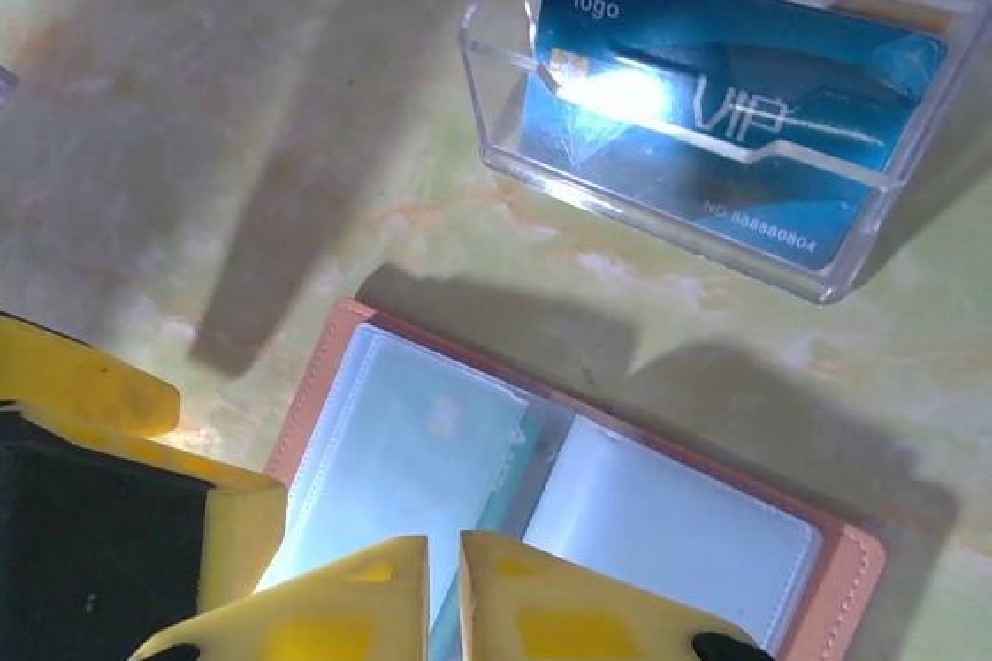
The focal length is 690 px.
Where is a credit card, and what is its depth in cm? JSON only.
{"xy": [671, 66], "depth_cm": 16.0}
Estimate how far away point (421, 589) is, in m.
0.075
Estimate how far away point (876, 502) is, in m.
0.159
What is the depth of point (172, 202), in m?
0.263
